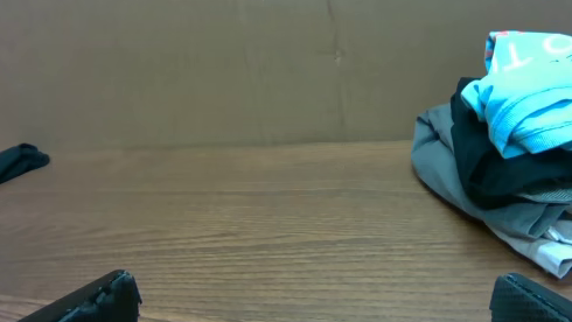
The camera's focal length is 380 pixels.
[request] Give me the range from the camera to the spot at (496, 217). Use mm.
[reply] approx. 341mm
[request] Compute the depth of the spot at (483, 221) in camera coordinates. Use mm.
[reply] approx. 362mm
[request] What distance separates the spot at (2, 48) from the camera? Use mm.
[reply] approx. 750mm
[request] I want the one farther from the camera, the spot at (262, 40) or the spot at (412, 219).
[reply] the spot at (262, 40)
[request] Which has the lower depth value, the spot at (179, 168) or the spot at (49, 74)?
[reply] the spot at (179, 168)
[request] distance from the spot at (496, 217) to the spot at (483, 221)? Use mm.
[reply] approx. 22mm
